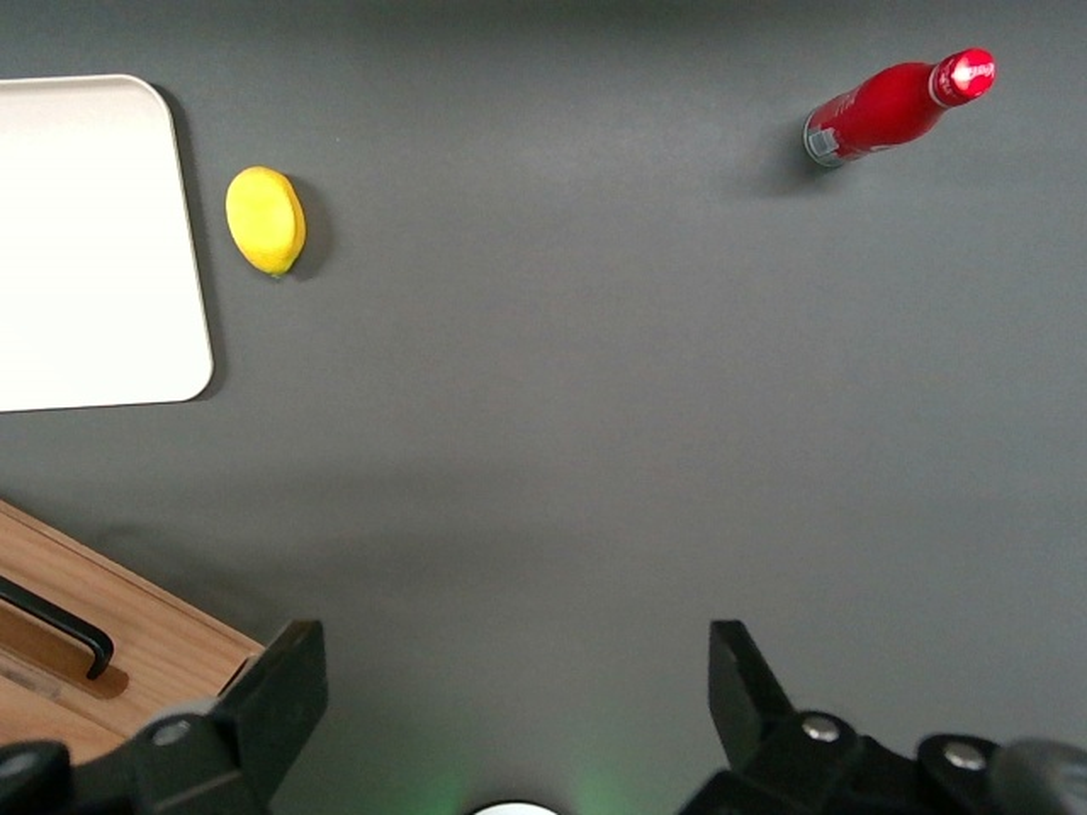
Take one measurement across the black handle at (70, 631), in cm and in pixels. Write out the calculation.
Real size: about 9.6 cm
Edge pixels: (12, 580), (108, 665)
Size in the image = sqrt((108 - 12)^2 + (665 - 580)^2) = 128 px
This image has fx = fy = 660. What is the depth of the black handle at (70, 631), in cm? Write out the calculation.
Depth = focal length * real size / size in the image = 660 * 9.6 / 128 = 49.5 cm
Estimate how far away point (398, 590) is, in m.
0.634
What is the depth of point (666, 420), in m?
0.605
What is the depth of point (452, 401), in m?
0.595
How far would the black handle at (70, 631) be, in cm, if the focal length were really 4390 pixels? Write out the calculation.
Depth = focal length * real size / size in the image = 4390 * 9.6 / 128 = 329.2 cm
